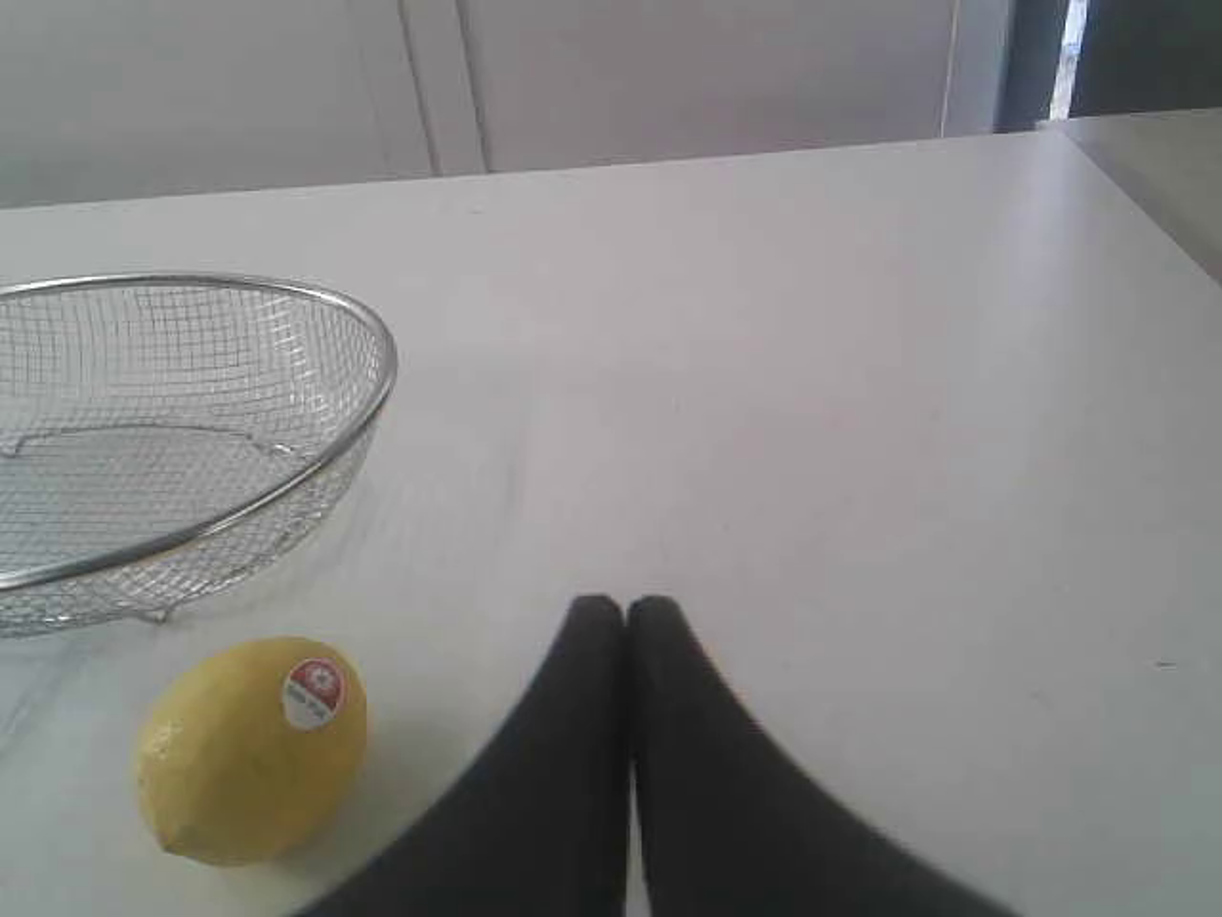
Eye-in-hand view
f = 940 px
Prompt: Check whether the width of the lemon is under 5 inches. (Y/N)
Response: Y

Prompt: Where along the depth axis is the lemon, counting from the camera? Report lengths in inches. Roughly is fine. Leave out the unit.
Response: 10

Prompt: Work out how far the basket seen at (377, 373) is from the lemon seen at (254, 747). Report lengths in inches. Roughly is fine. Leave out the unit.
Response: 6

